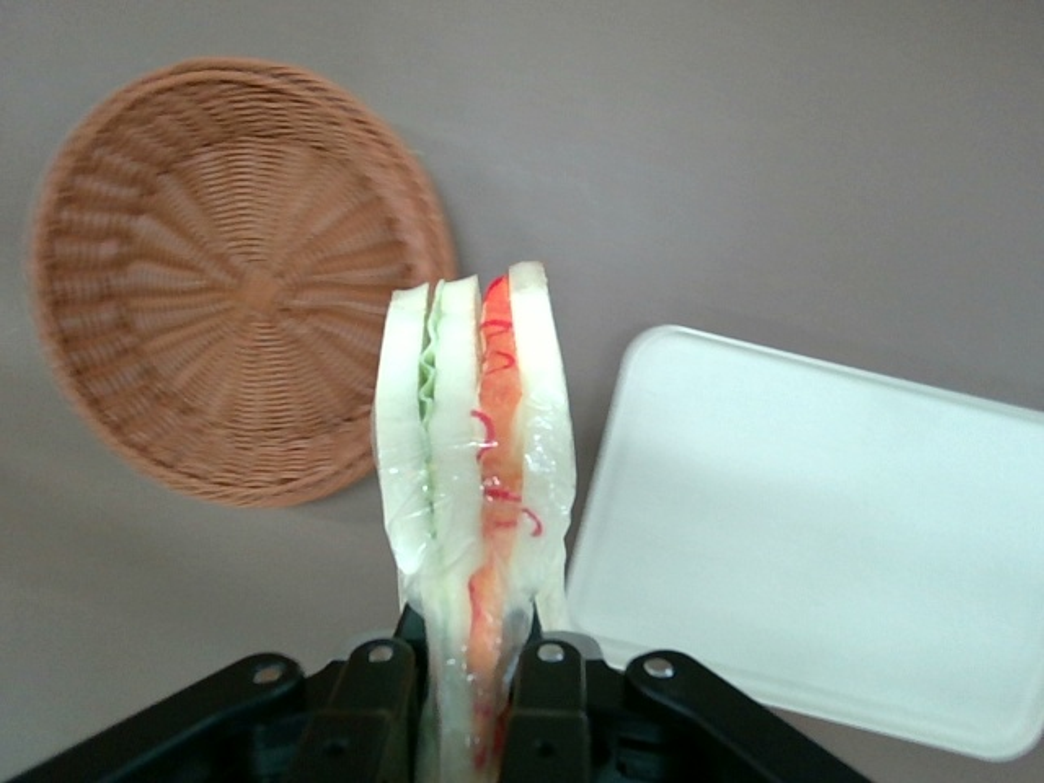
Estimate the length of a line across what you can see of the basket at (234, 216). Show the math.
Actual size ~ 29.1 cm
Edge pixels: (145, 473), (315, 75)
Size in the image = sqrt((315 - 145)**2 + (473 - 75)**2) = 433 px
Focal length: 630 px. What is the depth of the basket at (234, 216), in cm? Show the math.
Distance from the camera = focal length * actual size / size in the image = 630 * 29.1 / 433 = 42.3 cm
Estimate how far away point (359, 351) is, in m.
0.46
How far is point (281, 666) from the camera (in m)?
0.11
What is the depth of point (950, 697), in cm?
48.7
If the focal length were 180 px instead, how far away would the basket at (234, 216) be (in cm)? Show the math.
Distance from the camera = focal length * actual size / size in the image = 180 * 29.1 / 433 = 12.1 cm
